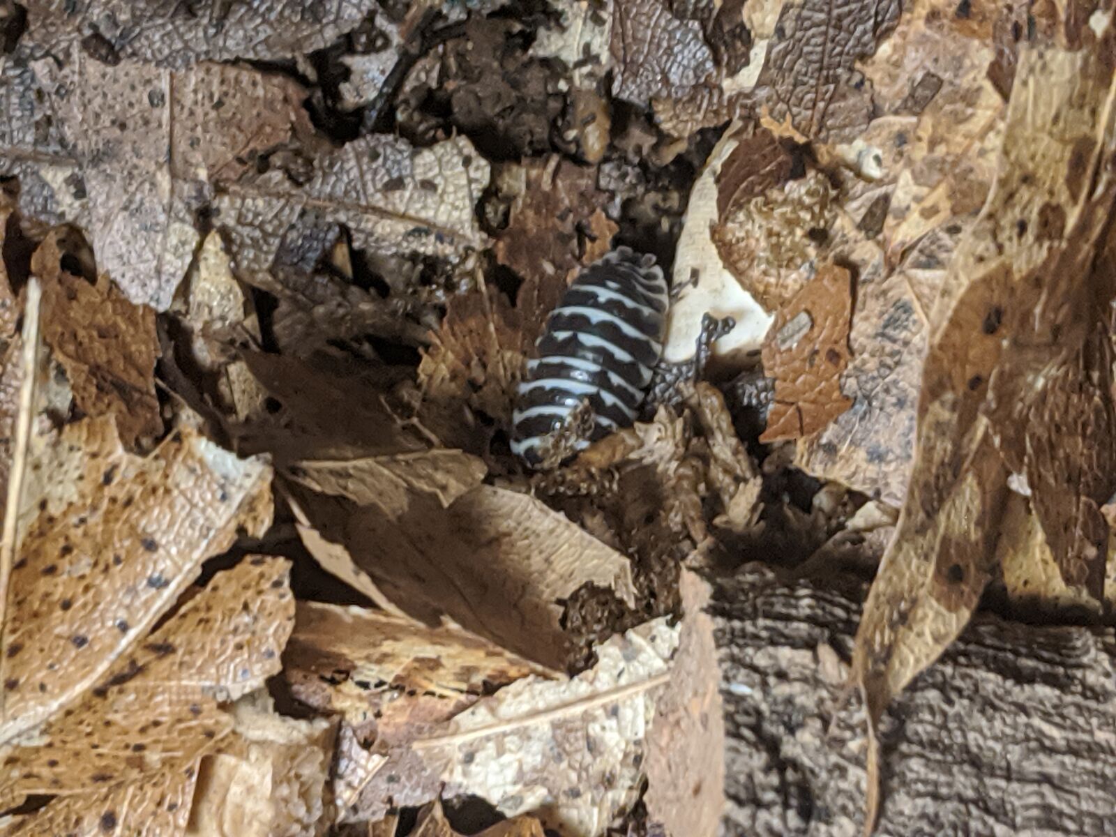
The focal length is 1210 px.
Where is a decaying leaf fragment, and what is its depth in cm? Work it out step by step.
Pixel: (540, 743)
Edge pixels: (353, 810), (667, 680)
Span in pixels = sqrt((667 - 353)**2 + (810 - 680)**2) = 340 px
Physical span ~ 1.8 cm
Distance = focal length * physical span / span in pixels = 1210 * 1.8 / 340 = 6.4 cm
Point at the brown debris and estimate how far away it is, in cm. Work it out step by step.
Pixel: (100, 345)
Edge pixels: (42, 243), (152, 436)
Span in pixels = sqrt((152 - 42)**2 + (436 - 243)**2) = 222 px
Physical span ~ 1.2 cm
Distance = focal length * physical span / span in pixels = 1210 * 1.2 / 222 = 6.5 cm
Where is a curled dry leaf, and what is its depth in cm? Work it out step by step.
Pixel: (710, 275)
Edge pixels: (717, 355), (725, 132)
Span in pixels = sqrt((725 - 717)**2 + (355 - 132)**2) = 223 px
Physical span ~ 1.3 cm
Distance = focal length * physical span / span in pixels = 1210 * 1.3 / 223 = 7.1 cm
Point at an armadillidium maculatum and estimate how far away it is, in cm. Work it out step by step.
Pixel: (594, 354)
Edge pixels: (527, 463), (652, 256)
Span in pixels = sqrt((652 - 527)**2 + (463 - 256)**2) = 242 px
Physical span ~ 1.5 cm
Distance = focal length * physical span / span in pixels = 1210 * 1.5 / 242 = 7.5 cm
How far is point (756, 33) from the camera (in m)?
0.065
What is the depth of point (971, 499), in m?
0.054
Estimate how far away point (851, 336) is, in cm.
6.0
